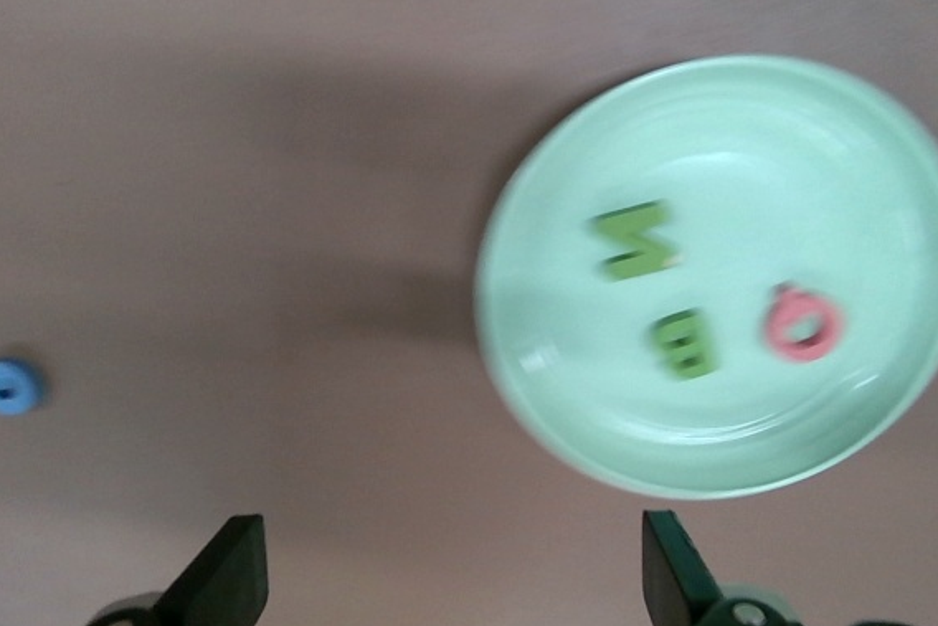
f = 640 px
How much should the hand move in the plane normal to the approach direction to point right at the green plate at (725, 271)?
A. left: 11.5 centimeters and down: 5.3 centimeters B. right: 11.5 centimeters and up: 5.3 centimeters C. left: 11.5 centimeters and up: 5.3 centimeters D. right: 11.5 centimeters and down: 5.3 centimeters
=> B. right: 11.5 centimeters and up: 5.3 centimeters
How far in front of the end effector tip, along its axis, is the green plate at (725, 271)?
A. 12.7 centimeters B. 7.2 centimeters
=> A. 12.7 centimeters
